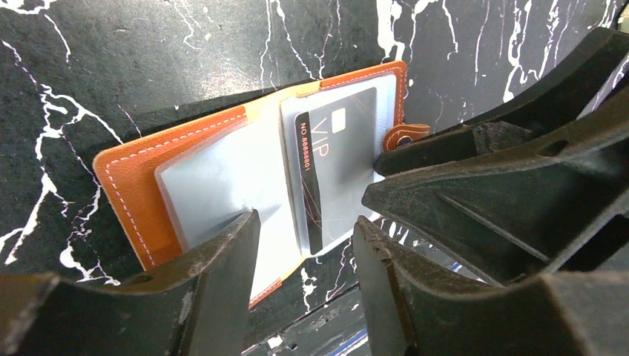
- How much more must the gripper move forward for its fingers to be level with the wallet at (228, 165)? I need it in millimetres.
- The wallet at (228, 165) is 11 mm ahead.
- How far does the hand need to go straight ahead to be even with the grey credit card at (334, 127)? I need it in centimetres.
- About 4 cm, forward only.
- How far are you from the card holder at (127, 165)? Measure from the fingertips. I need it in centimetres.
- My estimate: 8 cm.
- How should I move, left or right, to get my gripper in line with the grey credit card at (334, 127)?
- Right!
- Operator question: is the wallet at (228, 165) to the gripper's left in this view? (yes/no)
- Yes
